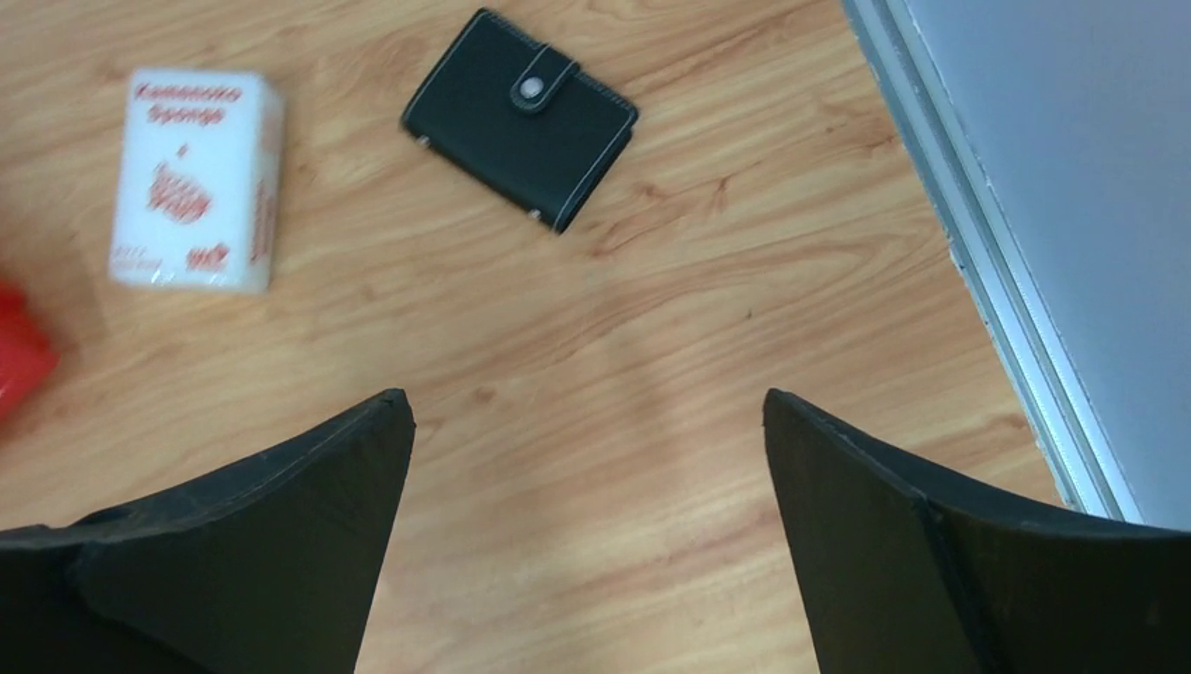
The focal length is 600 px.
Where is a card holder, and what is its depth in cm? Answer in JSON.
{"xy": [510, 111], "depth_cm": 31.4}
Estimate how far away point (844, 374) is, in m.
0.32
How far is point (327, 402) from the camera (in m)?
0.32
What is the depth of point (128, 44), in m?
0.34
